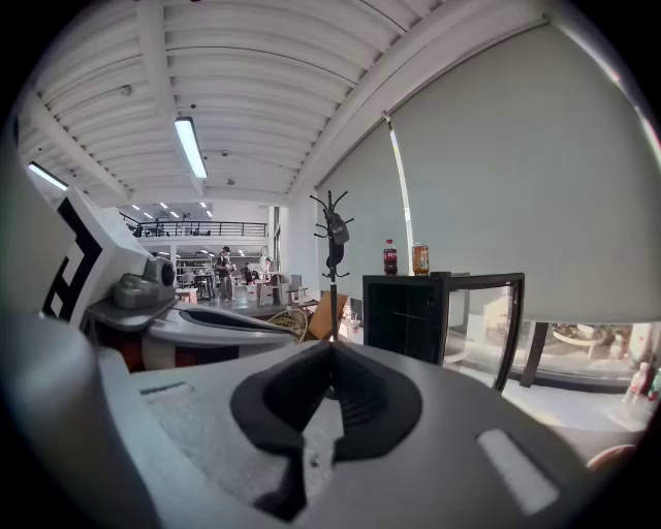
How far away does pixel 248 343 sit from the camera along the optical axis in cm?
8.6

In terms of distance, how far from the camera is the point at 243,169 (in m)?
2.388

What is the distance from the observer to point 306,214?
110.89 inches

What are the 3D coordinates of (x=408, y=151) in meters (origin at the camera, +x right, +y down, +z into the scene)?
(0.641, -0.939, 1.047)

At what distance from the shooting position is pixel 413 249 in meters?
0.567

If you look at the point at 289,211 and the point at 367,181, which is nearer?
the point at 367,181

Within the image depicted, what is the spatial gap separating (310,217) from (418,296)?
227.8cm

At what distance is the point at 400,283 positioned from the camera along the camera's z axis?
1.839 ft

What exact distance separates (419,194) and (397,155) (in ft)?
1.544

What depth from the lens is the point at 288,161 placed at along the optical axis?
2382mm

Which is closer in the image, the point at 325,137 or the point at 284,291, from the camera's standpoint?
the point at 325,137

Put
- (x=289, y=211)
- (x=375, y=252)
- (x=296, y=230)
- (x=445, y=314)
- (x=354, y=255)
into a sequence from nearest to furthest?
(x=445, y=314)
(x=375, y=252)
(x=354, y=255)
(x=296, y=230)
(x=289, y=211)

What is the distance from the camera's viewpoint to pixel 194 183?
7.221 feet

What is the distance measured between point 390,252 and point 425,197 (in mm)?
671

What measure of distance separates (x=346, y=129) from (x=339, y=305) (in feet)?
6.540

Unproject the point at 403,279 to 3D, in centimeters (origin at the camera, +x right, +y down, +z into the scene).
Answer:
(26.8, 5.4, 54.6)

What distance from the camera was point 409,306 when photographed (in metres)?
0.838
